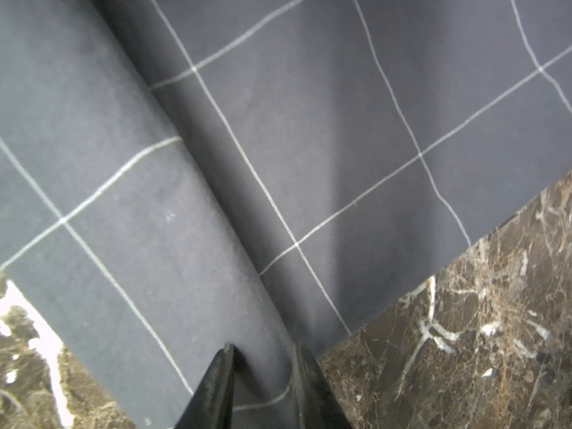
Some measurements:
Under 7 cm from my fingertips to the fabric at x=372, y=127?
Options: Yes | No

No

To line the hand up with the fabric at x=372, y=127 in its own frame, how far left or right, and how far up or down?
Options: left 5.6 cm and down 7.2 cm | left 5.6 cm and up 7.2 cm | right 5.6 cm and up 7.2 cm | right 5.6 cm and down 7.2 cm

right 5.6 cm and up 7.2 cm

